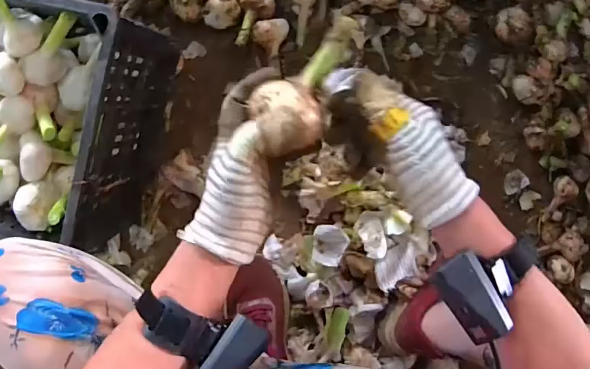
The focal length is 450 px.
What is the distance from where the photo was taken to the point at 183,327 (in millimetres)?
311

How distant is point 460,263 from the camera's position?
0.976 ft

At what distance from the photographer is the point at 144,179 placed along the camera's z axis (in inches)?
24.49

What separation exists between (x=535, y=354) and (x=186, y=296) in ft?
0.908

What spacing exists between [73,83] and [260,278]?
0.351 m

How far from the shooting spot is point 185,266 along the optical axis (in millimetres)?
326

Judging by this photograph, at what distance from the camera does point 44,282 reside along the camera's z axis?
1.096 feet

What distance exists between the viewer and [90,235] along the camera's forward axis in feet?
1.686

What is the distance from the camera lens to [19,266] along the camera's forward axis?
0.329m

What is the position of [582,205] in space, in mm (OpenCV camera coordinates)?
(452, 36, 602)

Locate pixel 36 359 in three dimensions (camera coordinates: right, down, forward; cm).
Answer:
(-21.2, 15.1, 31.3)

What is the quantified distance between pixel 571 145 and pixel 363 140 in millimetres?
409

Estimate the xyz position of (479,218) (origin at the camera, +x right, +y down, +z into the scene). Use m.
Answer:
(0.143, 0.027, 0.326)

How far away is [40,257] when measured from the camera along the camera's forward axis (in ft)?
1.131

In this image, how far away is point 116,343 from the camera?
0.306 m
